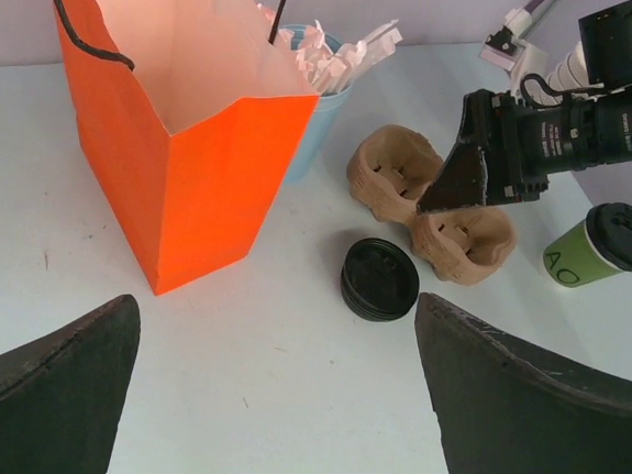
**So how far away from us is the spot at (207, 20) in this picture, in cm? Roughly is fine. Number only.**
40

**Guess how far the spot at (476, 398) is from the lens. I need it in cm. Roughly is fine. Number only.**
10

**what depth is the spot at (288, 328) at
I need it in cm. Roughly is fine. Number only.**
52

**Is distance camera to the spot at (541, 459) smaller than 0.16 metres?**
yes

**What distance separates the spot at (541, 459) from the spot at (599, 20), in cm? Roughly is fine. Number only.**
40

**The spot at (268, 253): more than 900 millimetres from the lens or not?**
no

